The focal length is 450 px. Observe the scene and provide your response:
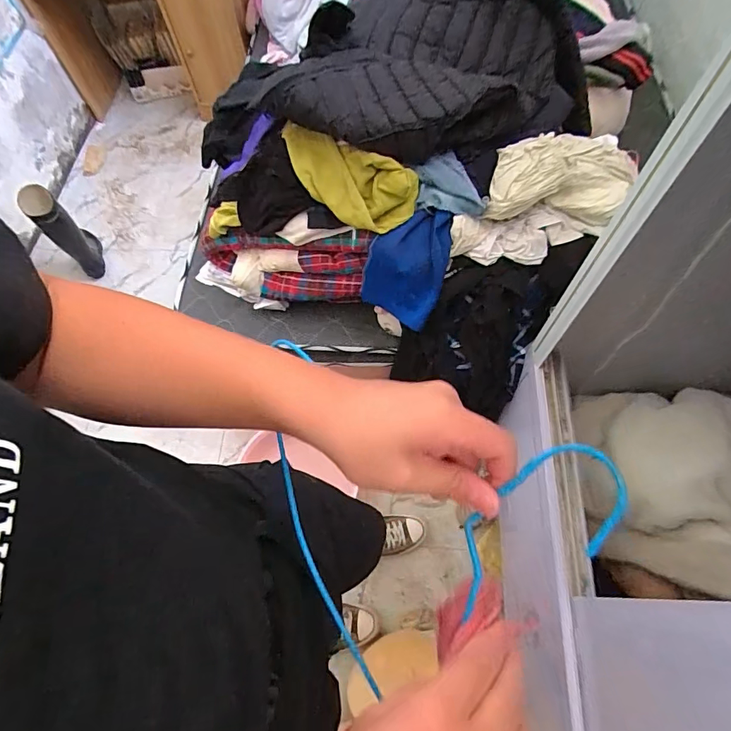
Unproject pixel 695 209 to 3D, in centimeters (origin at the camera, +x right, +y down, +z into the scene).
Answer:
(49.2, -23.3, 67.5)

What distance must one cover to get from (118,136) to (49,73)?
324mm

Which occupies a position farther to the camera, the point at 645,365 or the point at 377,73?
the point at 645,365

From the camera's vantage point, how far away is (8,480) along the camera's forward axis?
18.8 centimetres

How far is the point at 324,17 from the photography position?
88.4 centimetres

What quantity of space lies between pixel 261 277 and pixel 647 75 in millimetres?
1148

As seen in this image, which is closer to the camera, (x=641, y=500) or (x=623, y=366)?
(x=641, y=500)

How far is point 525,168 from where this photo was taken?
2.954ft

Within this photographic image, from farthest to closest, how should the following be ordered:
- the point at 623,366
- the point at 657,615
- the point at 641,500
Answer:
the point at 657,615 → the point at 623,366 → the point at 641,500

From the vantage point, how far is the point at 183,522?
28.6 centimetres

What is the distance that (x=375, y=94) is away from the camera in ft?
2.800

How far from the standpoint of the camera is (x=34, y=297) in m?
0.301

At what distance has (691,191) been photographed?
65.7 cm

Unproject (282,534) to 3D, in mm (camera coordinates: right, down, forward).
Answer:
(-75, 153, 410)

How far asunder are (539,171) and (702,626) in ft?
3.691

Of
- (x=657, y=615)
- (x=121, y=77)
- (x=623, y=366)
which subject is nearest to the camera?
(x=623, y=366)

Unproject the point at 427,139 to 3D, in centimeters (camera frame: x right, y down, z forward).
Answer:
(12.3, -45.0, 89.9)

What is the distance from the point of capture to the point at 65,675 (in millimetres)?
190

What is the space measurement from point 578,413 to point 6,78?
2213mm

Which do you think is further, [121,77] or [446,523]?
[121,77]

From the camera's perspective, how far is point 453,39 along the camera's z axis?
96.5cm

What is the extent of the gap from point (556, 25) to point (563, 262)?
0.518m

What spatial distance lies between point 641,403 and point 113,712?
112.9cm
